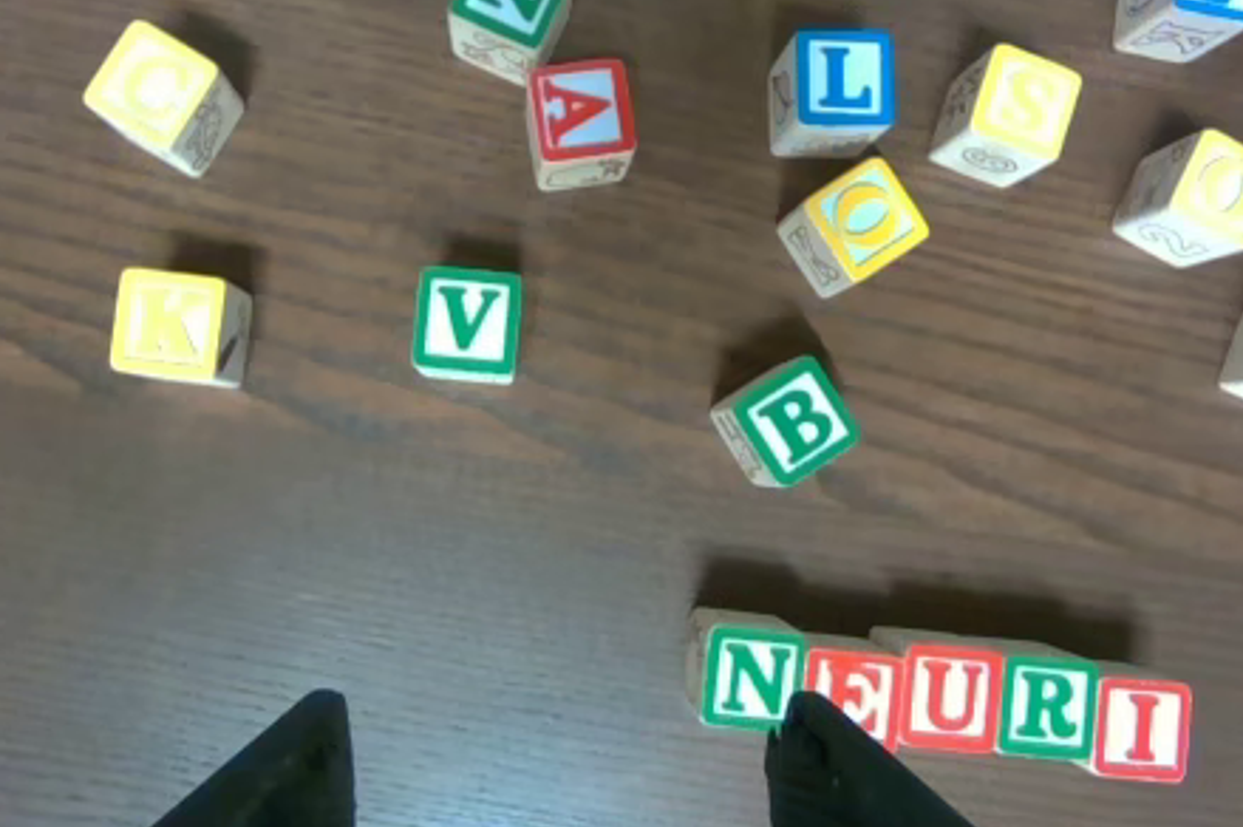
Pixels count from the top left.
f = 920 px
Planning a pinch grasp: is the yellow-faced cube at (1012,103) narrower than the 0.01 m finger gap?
No.
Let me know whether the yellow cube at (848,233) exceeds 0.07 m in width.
No.
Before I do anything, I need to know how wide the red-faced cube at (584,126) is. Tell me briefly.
A grasp on the red-faced cube at (584,126) requires a jaw opening of about 0.030 m.
